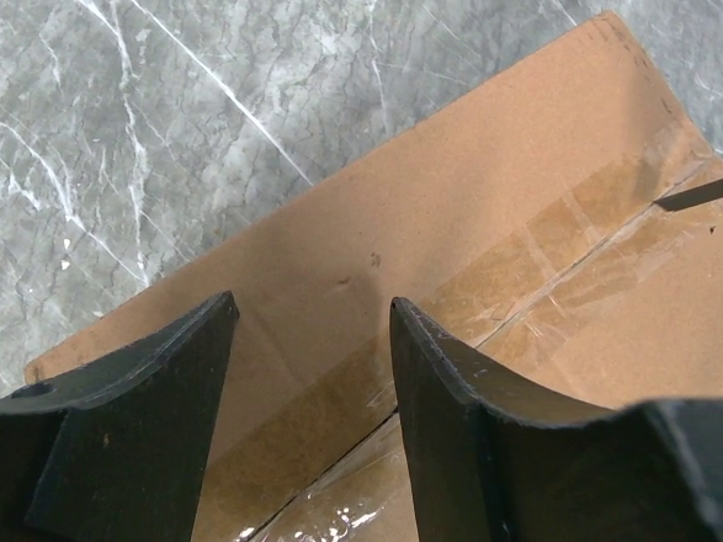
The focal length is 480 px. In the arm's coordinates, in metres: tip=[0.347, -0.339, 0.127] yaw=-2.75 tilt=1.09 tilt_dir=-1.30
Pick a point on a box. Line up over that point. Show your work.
Box: at (505, 214)
Spot straight below the gripper: (303, 308)
Offset right in the picture ≈ 0.076 m
Offset up in the picture ≈ 0.038 m
Picture right, in the arm's axes = (cos(yaw), sin(yaw)) = (cos(-2.75), sin(-2.75)) = (-0.924, -0.382)
Picture up, in the arm's axes = (-sin(yaw), cos(yaw)) = (0.382, -0.924)
Move = offset right · picture right + offset up · picture up = 0.076 · (-0.924, -0.382) + 0.038 · (0.382, -0.924) = (-0.056, -0.064) m
New position = tip + move = (0.347, -0.339) + (-0.056, -0.064) = (0.291, -0.403) m
Length of the move = √((-0.056)² + (-0.064)²) = 0.085 m
Lined up already (within 0.02 m)? 0.085 ≥ 0.02, so no
